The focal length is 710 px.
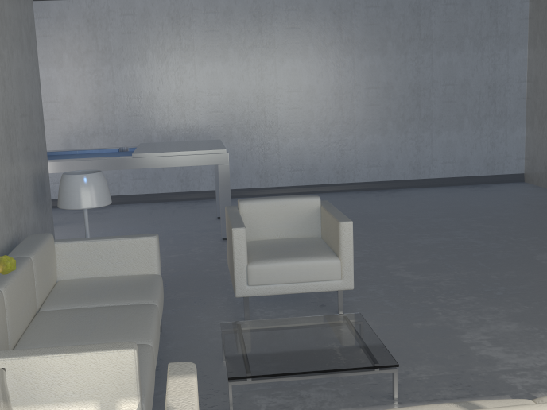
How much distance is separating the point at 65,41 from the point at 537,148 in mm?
5998

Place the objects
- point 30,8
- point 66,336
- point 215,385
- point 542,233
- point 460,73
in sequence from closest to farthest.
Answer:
point 66,336
point 215,385
point 30,8
point 542,233
point 460,73

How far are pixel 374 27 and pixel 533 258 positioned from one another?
4.25m

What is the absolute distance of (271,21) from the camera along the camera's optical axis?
867 cm

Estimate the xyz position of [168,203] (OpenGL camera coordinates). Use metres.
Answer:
(-1.31, 0.01, -8.75)

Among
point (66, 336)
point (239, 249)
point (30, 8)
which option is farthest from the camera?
point (30, 8)

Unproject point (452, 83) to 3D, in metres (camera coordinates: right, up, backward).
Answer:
(2.29, 1.56, -9.08)

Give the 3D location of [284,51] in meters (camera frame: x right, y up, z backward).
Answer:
(0.13, 1.91, -8.75)

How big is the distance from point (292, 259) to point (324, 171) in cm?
482

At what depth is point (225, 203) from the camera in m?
6.56

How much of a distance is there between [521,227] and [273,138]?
3.39 meters

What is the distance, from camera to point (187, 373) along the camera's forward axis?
2.16 metres

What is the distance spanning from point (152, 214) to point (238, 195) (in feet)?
4.32

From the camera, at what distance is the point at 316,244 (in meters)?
4.69

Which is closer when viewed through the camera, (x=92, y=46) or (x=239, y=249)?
(x=239, y=249)

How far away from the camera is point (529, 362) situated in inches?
143

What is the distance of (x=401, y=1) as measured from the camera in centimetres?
882

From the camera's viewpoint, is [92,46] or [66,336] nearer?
[66,336]

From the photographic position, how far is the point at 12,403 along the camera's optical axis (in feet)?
7.74

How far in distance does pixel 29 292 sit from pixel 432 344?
2148 mm

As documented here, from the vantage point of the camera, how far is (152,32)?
28.0 ft

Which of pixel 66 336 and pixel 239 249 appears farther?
pixel 239 249

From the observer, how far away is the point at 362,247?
6.16 meters
